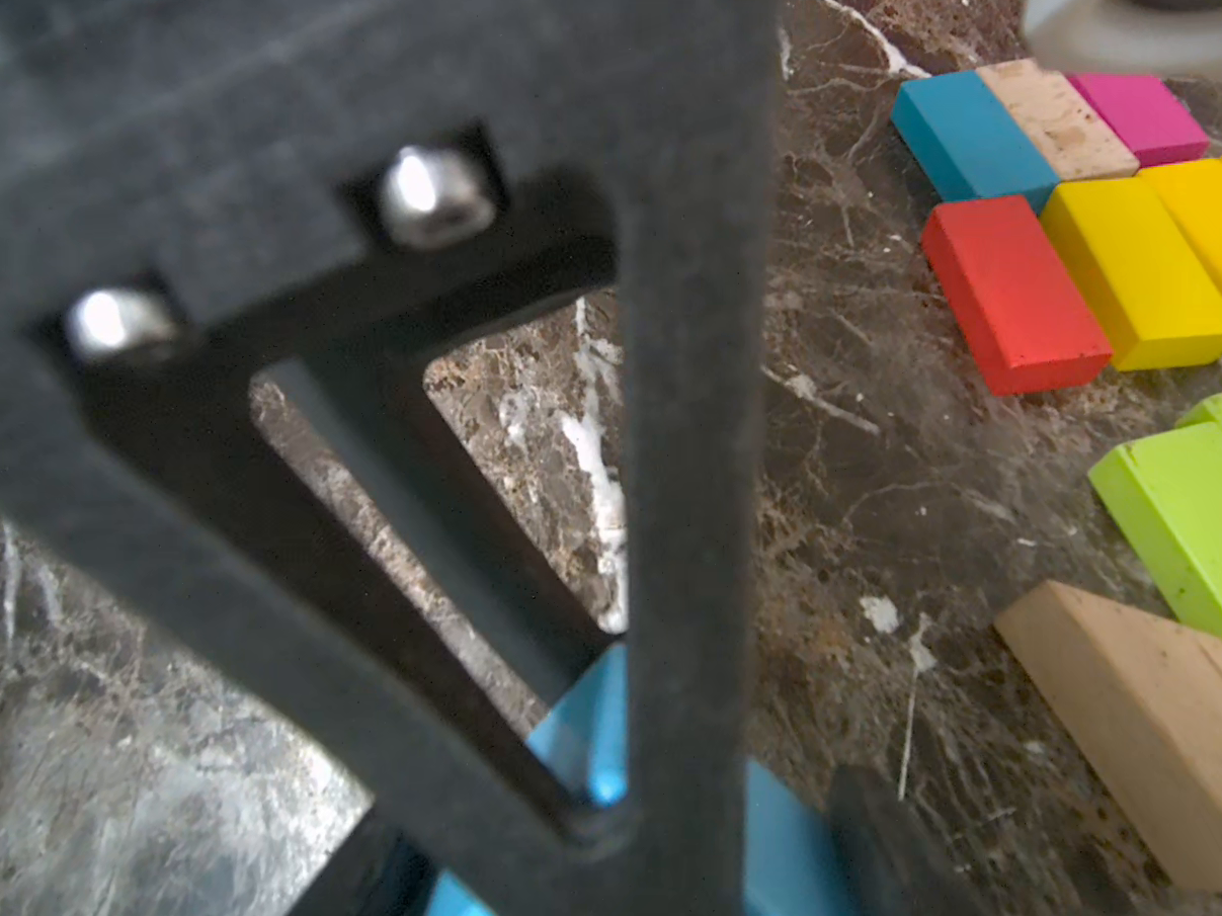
Can you tell me which is farther away, the bare wood block at (1152, 689) or the blue brick at (970, 145)?
The blue brick.

Tell me how far into the scene the pink block at (1138, 107) sits, measured from the camera. I need it in centimetres.
24.2 cm.

The blue brick at (970, 145) less wide than 1.6 cm?
No.

Q: distance between the blue brick at (970, 145) and the bare wood block at (1152, 689) (centimetres)?
17.2 cm.

